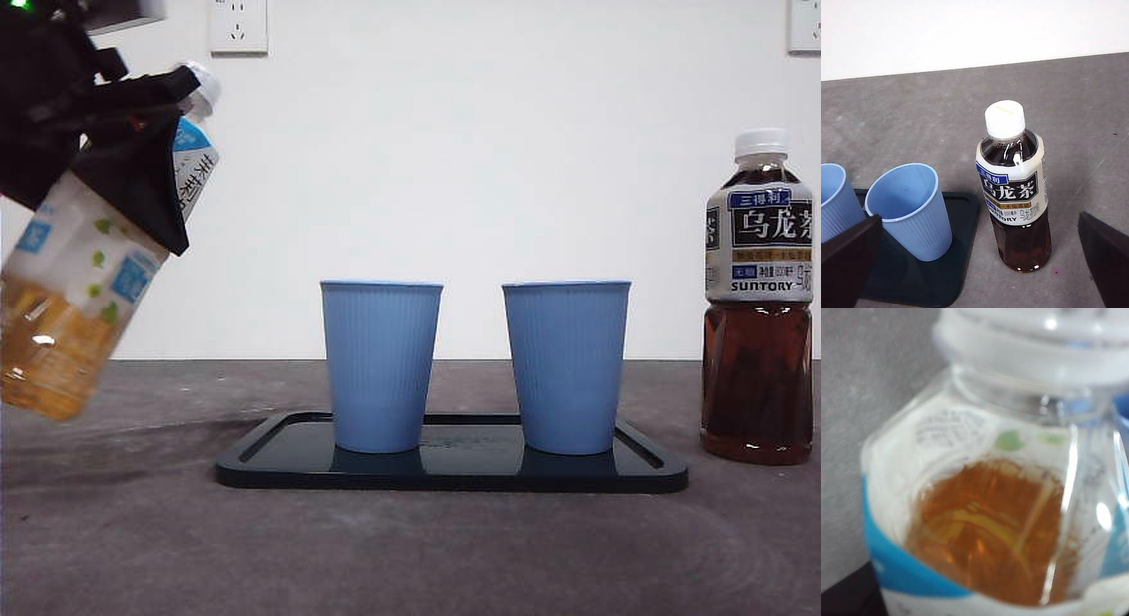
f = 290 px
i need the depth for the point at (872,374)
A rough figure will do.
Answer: roughly 32 cm
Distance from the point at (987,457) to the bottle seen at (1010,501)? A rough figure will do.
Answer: roughly 4 cm
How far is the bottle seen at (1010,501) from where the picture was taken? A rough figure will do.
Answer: roughly 17 cm
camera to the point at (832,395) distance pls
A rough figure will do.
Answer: roughly 32 cm
